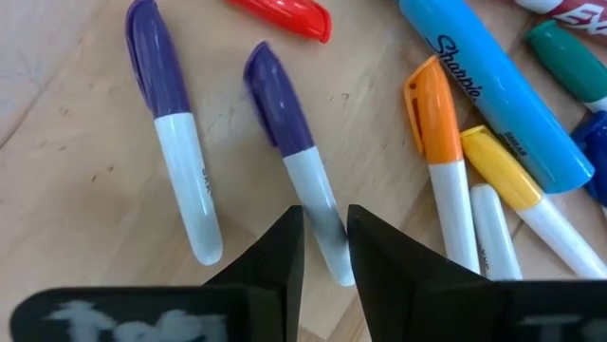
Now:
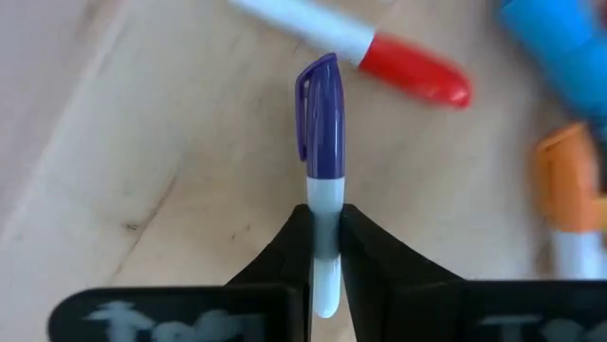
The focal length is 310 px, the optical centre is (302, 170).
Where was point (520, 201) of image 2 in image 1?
[395, 141]
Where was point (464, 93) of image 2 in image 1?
[323, 24]
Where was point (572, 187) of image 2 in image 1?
[434, 118]
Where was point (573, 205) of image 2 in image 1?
[437, 136]
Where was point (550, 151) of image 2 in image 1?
[414, 88]
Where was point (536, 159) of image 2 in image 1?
[402, 95]
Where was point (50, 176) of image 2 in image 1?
out of view
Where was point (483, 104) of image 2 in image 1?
[350, 46]
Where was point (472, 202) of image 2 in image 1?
[349, 141]
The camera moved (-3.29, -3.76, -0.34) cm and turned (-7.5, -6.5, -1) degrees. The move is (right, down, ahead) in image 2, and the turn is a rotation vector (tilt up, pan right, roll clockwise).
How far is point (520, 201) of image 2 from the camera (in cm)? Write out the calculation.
In image 1: (395, 141)
Lens distortion: small
Without the rotation = (395, 141) rotated by (7.5, 6.5, 1) degrees = (438, 99)
Parallax in y = 99 - 201 = -102 px
Pixels from centre = 99 - 170 = -71 px
Depth = (focal length × move down - pixels from centre × move ahead) / parallax = (310 × (-3.76) - (-71) × (-0.34)) / (-102) = (-1165.6 - 24.14) / (-102) = -1189.74 / (-102) = 11.7 cm
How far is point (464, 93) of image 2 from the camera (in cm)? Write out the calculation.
In image 1: (323, 24)
Lens distortion: small
Without the rotation = (323, 24) rotated by (7.5, 6.5, 1) degrees = (365, -31)
Parallax in y = -31 - 93 = -124 px
Pixels from centre = -31 - 170 = -201 px
Depth = (focal length × move down - pixels from centre × move ahead) / parallax = (310 × (-3.76) - (-201) × (-0.34)) / (-124) = (-1165.6 - 68.34) / (-124) = -1233.94 / (-124) = 10.0 cm
